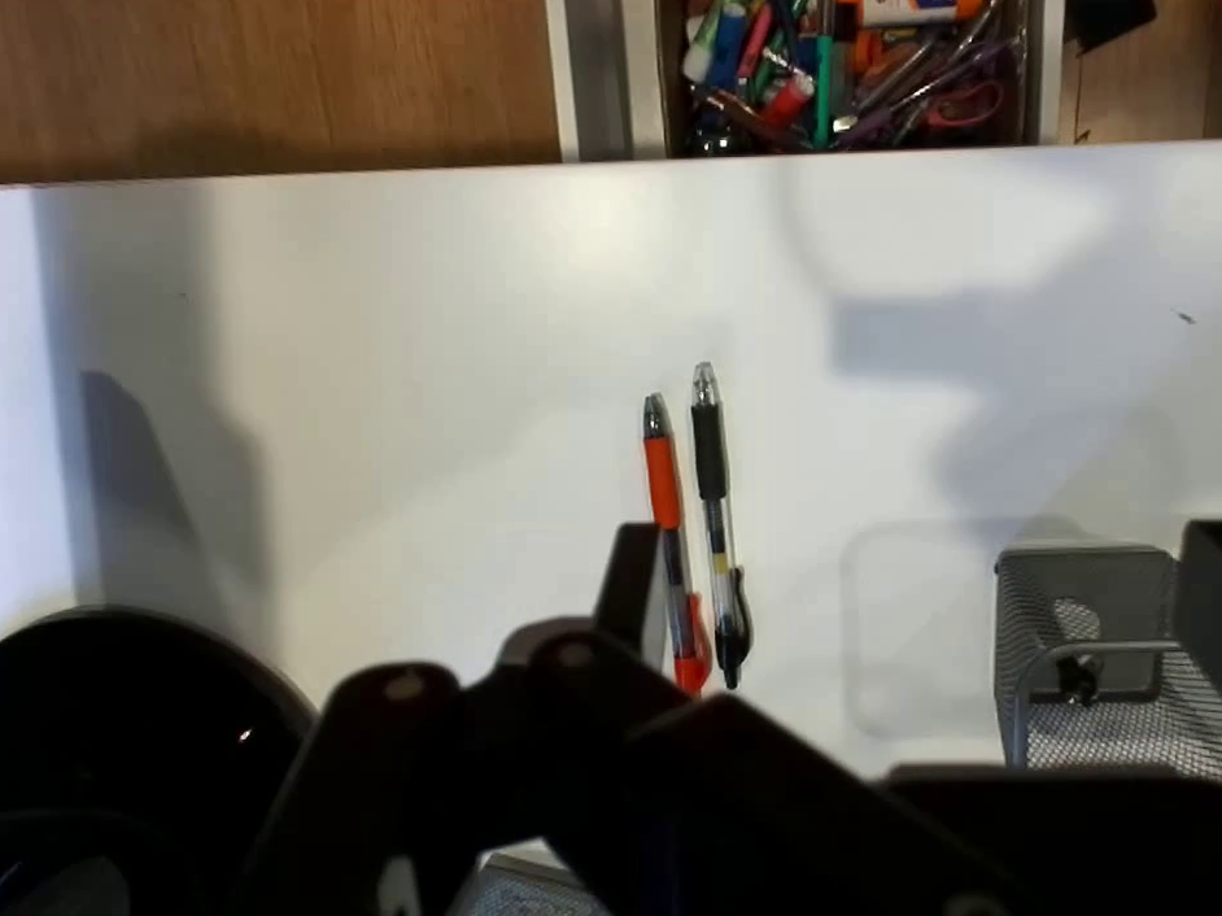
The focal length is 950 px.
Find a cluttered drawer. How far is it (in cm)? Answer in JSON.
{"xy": [938, 70], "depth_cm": 65.7}
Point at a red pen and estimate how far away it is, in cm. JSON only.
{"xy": [690, 648], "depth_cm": 41.1}
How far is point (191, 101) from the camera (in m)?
1.049
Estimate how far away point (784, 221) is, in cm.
37.4
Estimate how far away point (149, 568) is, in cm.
43.6
